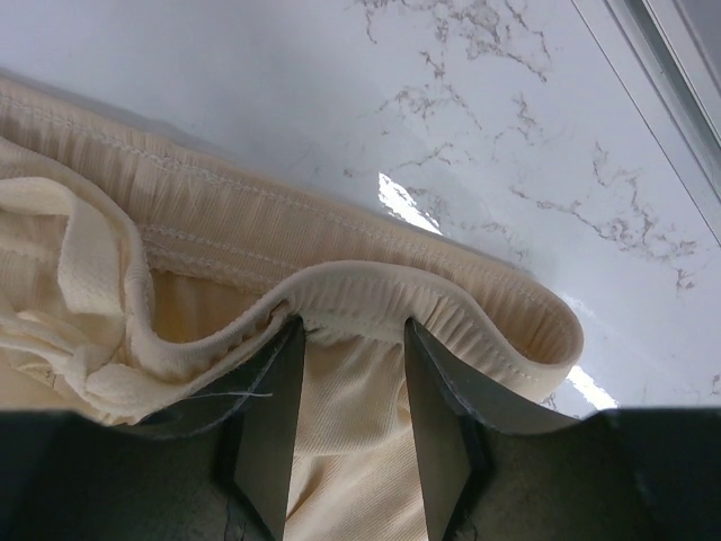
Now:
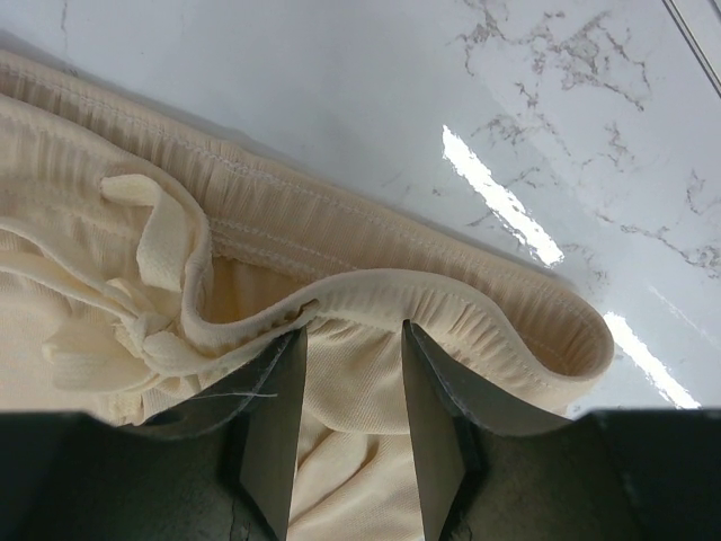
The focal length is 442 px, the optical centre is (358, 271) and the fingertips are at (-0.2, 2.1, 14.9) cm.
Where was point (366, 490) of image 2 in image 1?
[309, 527]
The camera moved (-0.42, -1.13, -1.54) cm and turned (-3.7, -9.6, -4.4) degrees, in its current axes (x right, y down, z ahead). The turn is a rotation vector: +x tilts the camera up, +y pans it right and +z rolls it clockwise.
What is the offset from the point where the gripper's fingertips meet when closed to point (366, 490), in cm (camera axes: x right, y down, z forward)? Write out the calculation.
Match in image 1: (309, 527)
Lens distortion: small
Corrected for the turn = (309, 527) rotated by (3.7, 9.6, 4.4) degrees = (366, 487)
Disparity in y = 487 - 490 = -3 px, too small to triangulate
Depth by eye ≈ 20.0 cm
Right of the camera = (x - centre x) × depth / focal length = (366 - 358) × 20.0 / 442 = 0.4 cm
Down from the camera = (y - centre y) × depth / focal length = (490 - 271) × 20.0 / 442 = 9.9 cm
From the fingertips = (right, down, depth) - fingertips = (0.4, 9.9, 20.0) - (-0.2, 2.1, 14.9) = (0.6, 7.8, 5.1) cm
If I closed now, would that point be between the fingertips? no
